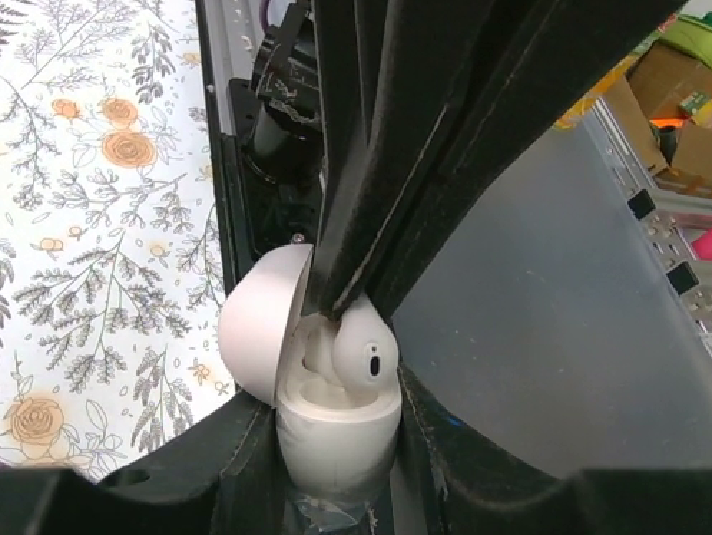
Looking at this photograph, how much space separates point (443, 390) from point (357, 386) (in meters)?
0.340

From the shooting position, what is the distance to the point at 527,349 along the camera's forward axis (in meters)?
0.492

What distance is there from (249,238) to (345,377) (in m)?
0.338

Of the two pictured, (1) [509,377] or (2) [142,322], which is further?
(1) [509,377]

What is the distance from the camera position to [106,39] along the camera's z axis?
49.4 cm

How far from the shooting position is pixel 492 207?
0.586m

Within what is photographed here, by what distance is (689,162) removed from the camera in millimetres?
1880

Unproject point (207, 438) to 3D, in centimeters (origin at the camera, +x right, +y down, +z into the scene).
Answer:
(-2.4, 2.8, 8.9)

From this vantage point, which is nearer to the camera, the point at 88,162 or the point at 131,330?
the point at 131,330

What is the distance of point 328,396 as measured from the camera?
103mm

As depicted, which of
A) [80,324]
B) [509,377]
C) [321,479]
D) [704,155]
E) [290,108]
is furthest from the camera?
[704,155]

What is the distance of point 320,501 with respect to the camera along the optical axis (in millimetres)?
104

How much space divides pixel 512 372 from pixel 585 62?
42.1 cm

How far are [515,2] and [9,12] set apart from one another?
1.738 ft

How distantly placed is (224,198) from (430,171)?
0.374 meters

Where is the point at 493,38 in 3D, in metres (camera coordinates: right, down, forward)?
(0.018, -0.030, 0.076)

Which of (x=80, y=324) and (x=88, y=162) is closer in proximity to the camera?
(x=80, y=324)

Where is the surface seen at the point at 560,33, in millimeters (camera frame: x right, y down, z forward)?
(26, -30, 74)

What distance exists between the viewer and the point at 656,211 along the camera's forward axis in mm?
688

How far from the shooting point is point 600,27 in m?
0.073

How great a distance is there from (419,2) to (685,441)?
56.0 cm

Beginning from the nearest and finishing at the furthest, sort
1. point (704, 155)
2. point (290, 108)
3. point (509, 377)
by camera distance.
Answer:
point (290, 108) → point (509, 377) → point (704, 155)

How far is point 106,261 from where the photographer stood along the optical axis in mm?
374
